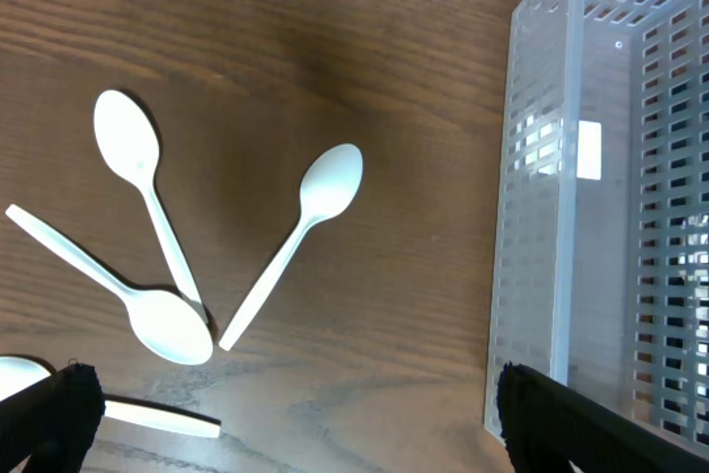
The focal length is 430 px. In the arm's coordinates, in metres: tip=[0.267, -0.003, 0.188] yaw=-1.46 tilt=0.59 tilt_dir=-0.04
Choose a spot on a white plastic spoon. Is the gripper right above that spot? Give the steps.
White plastic spoon: at (331, 183)
Spot straight below the gripper: (264, 321)
Error right in the image ≈ 0.046 m
Error up in the image ≈ 0.097 m
Image right, in the arm's axes = (cos(yaw), sin(yaw)) = (cos(-1.46), sin(-1.46)) = (0.111, -0.994)
Image up, in the arm's axes = (-sin(yaw), cos(yaw)) = (0.994, 0.111)
Move = error right × image right + error up × image up = 0.046 × (0.111, -0.994) + 0.097 × (0.994, 0.111) = (0.102, -0.035) m
New position = tip + move = (0.267, -0.003) + (0.102, -0.035) = (0.369, -0.038) m
Distance to move = √(0.102² + (-0.035)²) = 0.108 m
Lined up (within 0.02 m)? 0.108 ≥ 0.02, so no
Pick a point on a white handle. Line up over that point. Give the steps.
White handle: at (45, 234)
Spot straight below the gripper: (264, 321)
Error right in the image ≈ -0.149 m
Error up in the image ≈ 0.057 m
Image right, in the arm's axes = (cos(yaw), sin(yaw)) = (cos(-1.46), sin(-1.46)) = (0.111, -0.994)
Image up, in the arm's axes = (-sin(yaw), cos(yaw)) = (0.994, 0.111)
Move = error right × image right + error up × image up = -0.149 × (0.111, -0.994) + 0.057 × (0.994, 0.111) = (0.040, 0.154) m
New position = tip + move = (0.267, -0.003) + (0.040, 0.154) = (0.307, 0.151) m
Distance to move = √(0.040² + 0.154²) = 0.159 m
Lined up before the move (within 0.02 m)? 0.159 ≥ 0.02, so no
